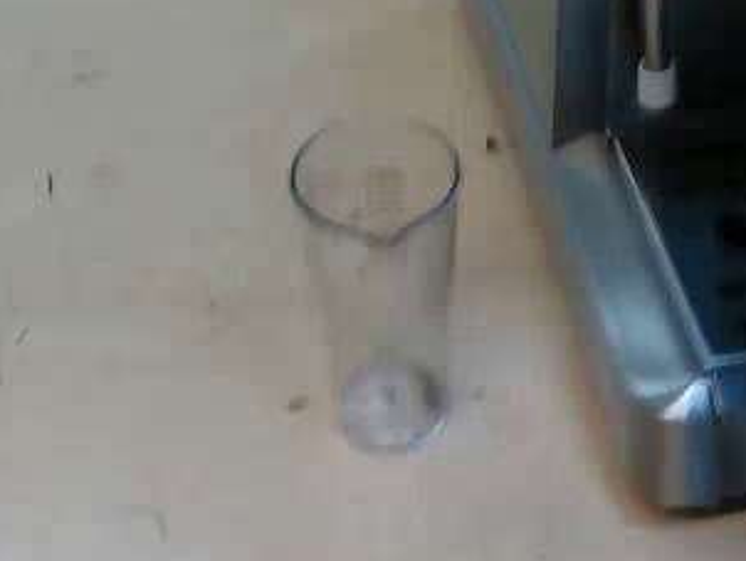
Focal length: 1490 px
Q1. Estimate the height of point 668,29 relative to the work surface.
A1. 10.9 centimetres

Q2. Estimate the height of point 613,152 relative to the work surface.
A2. 5.5 centimetres

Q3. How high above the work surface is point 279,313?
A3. 0.0 centimetres

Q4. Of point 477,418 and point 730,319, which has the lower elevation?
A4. Point 477,418

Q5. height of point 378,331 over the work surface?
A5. 6.5 centimetres

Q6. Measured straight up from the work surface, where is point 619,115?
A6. 6.4 centimetres

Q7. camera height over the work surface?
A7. 42.4 centimetres

